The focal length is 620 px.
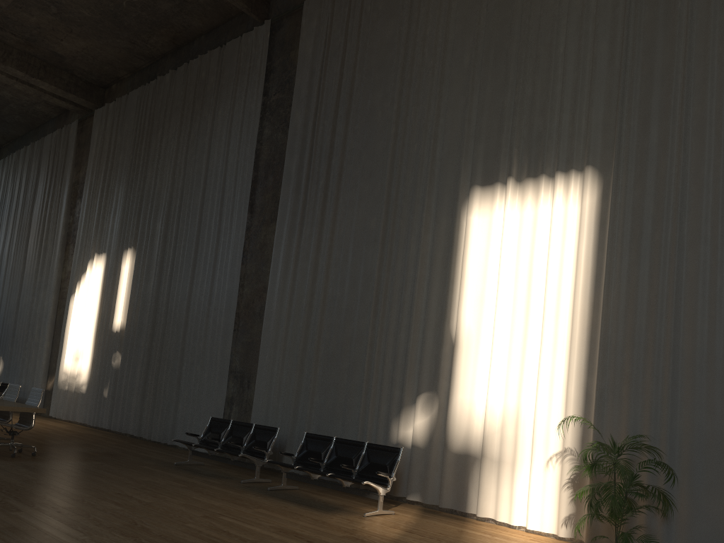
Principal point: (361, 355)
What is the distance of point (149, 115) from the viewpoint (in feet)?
49.8

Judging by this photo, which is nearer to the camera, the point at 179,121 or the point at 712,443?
the point at 712,443

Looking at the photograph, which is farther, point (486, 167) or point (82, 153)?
point (82, 153)

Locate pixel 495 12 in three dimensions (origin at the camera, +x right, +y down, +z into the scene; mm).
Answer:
(1868, -4784, 8662)

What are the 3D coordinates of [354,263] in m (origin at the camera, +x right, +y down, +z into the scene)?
(-0.12, -1.46, 9.85)

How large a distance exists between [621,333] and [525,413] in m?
1.46

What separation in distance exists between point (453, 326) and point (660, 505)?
340 centimetres

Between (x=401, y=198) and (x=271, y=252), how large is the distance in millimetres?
3243

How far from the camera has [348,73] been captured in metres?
10.5

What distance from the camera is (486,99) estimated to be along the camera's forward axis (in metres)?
8.57

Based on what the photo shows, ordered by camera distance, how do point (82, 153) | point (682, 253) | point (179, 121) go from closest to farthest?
1. point (682, 253)
2. point (179, 121)
3. point (82, 153)

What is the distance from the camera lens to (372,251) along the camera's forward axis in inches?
380

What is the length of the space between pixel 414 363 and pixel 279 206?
4.39 m

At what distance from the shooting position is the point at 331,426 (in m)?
9.74

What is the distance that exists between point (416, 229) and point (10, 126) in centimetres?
1846

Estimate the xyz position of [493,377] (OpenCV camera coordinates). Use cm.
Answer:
(166, 28, 788)

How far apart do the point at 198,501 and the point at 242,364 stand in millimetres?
4821

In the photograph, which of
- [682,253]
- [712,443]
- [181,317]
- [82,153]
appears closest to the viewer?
[712,443]

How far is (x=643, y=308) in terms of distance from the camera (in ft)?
22.4

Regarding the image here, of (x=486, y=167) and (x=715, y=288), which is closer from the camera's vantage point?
(x=715, y=288)

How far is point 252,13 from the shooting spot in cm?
1236

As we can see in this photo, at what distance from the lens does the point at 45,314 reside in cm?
1786

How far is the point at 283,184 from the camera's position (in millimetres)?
11348
